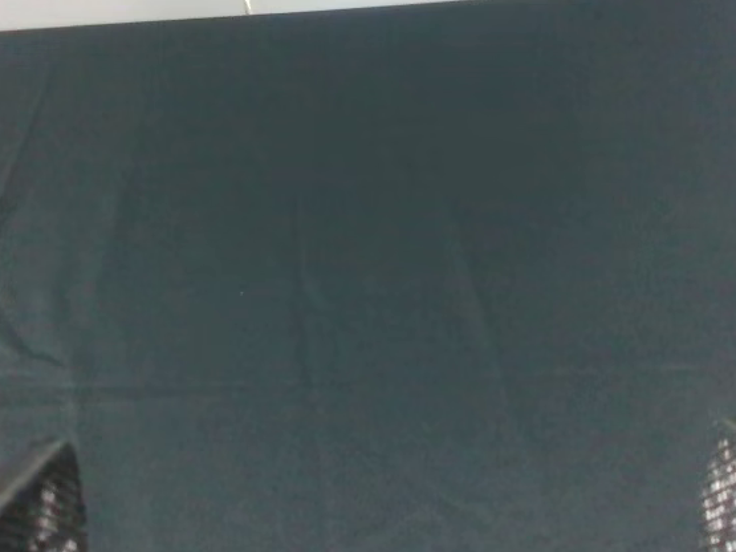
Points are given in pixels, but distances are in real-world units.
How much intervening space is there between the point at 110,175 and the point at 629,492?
1.246 feet

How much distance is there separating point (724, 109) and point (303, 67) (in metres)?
0.303

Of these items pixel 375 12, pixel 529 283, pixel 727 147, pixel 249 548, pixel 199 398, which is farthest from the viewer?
pixel 375 12

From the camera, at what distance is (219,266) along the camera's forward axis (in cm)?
48.7

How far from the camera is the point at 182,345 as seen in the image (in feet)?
1.478

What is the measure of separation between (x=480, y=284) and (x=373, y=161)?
4.99 inches

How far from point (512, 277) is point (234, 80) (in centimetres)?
27.6

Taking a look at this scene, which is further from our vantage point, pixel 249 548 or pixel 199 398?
pixel 199 398

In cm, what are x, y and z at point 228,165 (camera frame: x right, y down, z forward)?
(-9.5, -7.6, 54.5)

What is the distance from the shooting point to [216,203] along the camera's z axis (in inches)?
20.55

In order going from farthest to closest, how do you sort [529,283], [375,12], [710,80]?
[375,12]
[710,80]
[529,283]

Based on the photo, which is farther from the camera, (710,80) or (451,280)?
(710,80)

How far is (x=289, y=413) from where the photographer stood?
16.50 inches

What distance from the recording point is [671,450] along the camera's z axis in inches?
15.62

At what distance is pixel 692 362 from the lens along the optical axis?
0.427 meters

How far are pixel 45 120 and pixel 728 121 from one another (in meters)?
0.482

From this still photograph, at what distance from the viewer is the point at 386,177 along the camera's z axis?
530mm

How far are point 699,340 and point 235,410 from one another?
0.251 metres

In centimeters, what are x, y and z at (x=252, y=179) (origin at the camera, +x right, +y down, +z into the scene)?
(-7.8, -6.5, 53.5)

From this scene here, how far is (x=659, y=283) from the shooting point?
1.513 feet

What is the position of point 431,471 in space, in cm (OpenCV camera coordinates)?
(3.1, 9.6, 39.5)

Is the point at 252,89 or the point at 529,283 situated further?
the point at 252,89

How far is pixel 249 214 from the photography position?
1.687 feet
